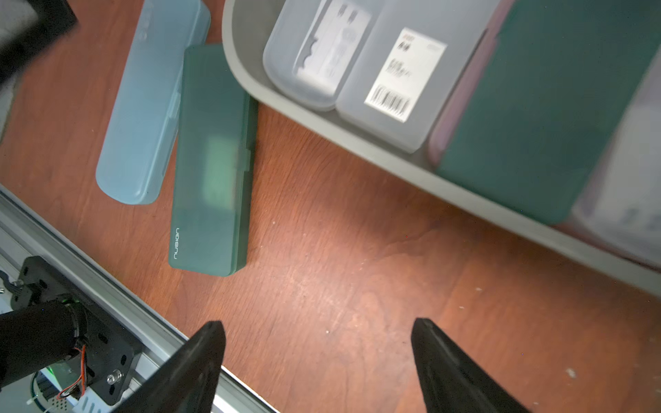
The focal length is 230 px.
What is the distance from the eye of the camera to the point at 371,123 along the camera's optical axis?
0.170 metres

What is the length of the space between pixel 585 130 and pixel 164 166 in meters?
0.329

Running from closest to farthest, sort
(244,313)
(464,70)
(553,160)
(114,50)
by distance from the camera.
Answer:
(553,160) < (464,70) < (244,313) < (114,50)

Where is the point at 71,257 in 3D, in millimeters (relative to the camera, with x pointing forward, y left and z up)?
(278, 302, -59)

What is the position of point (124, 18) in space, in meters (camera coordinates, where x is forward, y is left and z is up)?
(0.262, 0.224, 0.197)

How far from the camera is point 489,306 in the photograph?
0.175 m

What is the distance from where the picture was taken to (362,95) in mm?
172

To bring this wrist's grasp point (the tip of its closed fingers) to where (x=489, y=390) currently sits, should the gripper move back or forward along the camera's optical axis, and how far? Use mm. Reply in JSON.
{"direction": "back", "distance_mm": 29}

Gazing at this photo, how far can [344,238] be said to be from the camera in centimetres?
20.1

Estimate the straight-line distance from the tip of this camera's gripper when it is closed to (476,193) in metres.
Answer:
0.114

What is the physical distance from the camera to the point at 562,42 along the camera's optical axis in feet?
0.421

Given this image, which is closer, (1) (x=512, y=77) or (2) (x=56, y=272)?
(1) (x=512, y=77)

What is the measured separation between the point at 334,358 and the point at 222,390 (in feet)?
0.399

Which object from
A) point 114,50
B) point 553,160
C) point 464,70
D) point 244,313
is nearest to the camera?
point 553,160

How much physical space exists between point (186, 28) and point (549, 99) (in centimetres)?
30.3

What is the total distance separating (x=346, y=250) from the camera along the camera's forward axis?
0.201 meters

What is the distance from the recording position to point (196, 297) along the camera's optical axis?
0.235 meters

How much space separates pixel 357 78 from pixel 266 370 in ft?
0.815

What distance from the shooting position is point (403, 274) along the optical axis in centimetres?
19.0

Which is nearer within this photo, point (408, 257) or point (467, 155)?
point (467, 155)

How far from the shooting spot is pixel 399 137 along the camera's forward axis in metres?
0.167

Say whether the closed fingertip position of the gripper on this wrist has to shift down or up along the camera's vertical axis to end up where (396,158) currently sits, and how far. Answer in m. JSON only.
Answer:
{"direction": "up", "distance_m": 0.075}

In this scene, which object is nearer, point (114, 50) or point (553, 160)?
point (553, 160)

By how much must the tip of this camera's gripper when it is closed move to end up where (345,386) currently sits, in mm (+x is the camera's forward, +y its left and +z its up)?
(104, -19, -95)

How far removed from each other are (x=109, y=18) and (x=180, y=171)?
0.704 feet

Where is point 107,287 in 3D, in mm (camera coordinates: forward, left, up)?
(267, 248, -89)

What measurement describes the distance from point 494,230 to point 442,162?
7.9cm
